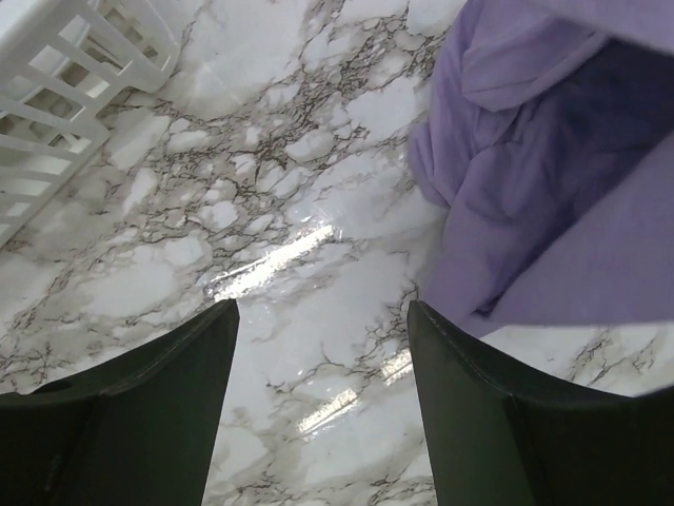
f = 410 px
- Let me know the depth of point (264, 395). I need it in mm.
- 341 millimetres
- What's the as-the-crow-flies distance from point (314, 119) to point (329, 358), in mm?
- 196 millimetres
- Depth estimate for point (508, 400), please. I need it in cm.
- 6.5 centimetres
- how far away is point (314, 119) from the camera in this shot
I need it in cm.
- 33.7 centimetres
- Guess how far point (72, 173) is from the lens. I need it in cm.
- 32.6 centimetres
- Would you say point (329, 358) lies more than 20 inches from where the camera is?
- No
